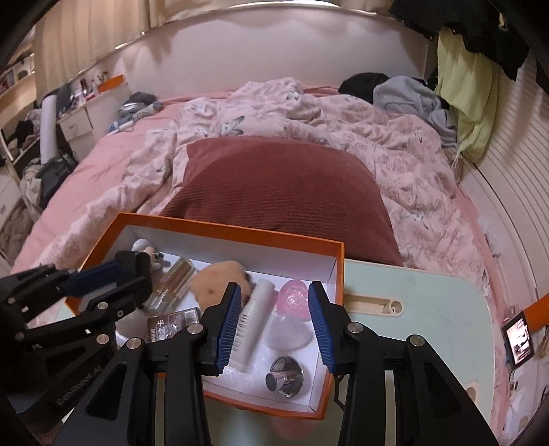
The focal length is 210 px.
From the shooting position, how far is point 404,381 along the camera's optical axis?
0.046 m

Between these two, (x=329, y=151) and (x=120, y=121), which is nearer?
(x=329, y=151)

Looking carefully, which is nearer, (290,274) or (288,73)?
(290,274)

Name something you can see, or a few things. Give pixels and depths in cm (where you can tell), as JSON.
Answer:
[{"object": "shiny metal knob", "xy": [285, 375], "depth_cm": 12.8}, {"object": "dark red ribbed cushion", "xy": [285, 192], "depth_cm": 21.6}, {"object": "clear heart-shaped case", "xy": [289, 331]}, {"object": "pale green lap table", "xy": [429, 308], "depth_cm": 16.9}]

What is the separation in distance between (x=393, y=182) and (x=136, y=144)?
0.976m

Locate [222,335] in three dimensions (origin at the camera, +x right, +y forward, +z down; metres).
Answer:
(-0.021, 0.074, 0.041)

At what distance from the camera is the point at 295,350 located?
156 millimetres

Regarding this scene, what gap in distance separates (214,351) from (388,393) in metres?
0.166

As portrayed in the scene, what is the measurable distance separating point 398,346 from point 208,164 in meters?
0.257

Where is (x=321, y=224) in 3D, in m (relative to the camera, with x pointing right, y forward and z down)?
(0.046, 0.210, -0.006)

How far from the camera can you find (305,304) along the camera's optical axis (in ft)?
0.582

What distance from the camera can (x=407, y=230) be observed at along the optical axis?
35.1 centimetres

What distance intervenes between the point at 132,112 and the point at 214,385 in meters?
1.419

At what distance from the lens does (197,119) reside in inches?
23.66

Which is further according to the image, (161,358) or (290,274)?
(290,274)

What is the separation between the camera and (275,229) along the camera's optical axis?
208 millimetres

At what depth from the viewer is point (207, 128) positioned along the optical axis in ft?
1.954

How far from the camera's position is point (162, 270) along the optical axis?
8.10 inches
